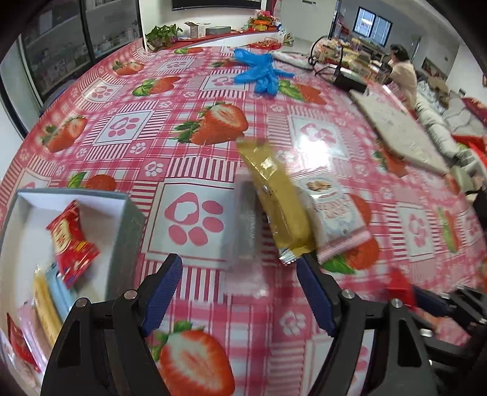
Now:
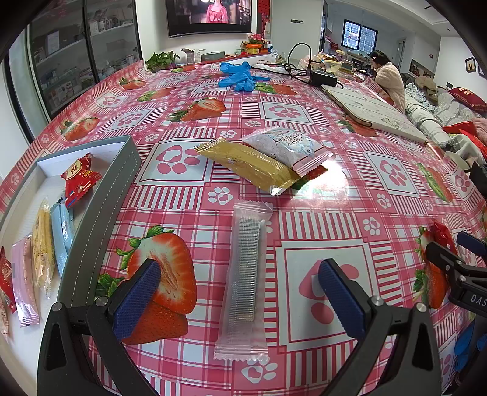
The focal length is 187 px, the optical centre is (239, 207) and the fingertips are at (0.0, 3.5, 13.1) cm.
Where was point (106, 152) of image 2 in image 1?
[98, 204]
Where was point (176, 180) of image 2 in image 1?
[197, 257]
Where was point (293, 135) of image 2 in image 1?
[338, 200]
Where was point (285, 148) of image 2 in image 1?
[321, 224]
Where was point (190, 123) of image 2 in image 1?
[204, 150]
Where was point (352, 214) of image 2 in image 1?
[377, 297]
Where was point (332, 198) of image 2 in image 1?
[363, 280]
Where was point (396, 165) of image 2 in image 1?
[421, 219]
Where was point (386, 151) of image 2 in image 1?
[414, 198]
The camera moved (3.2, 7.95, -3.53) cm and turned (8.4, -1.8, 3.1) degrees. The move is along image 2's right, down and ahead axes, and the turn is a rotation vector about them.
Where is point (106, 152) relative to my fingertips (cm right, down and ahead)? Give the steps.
Match in image 1: (98, 204)
Lens distortion: too large to triangulate
Depth ≈ 15.4 cm
Right of the camera ≈ -13.9 cm
Down from the camera ≈ -5.8 cm
Offset = (right, down, depth) - fingertips = (-13.9, -5.8, 15.4) - (0.0, 3.5, 13.1) = (-13.9, -9.3, 2.3) cm
Between the fingers? no
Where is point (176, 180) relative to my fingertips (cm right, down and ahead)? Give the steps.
Match in image 1: (197, 257)
Lens distortion: small
Corrected for the turn = (197, 257) rotated by (-8.4, 1.8, -3.1) degrees = (205, 290)
Disparity in y = 290 - 180 = 110 px
Pixels from centre = 290 - 207 = 83 px
Depth = (focal length × move down - pixels from centre × move ahead) / disparity = (187 × 7.95 - 83 × (-3.53)) / 110 = (1486.65 - (-292.99)) / 110 = 1779.64 / 110 = 16.2 cm
Right of the camera ≈ -5.7 cm
Down from the camera ≈ -2.5 cm
Offset = (right, down, depth) - fingertips = (-5.7, -2.5, 16.2) - (0.0, 3.5, 13.1) = (-5.7, -6.0, 3.1) cm
Between the fingers? no
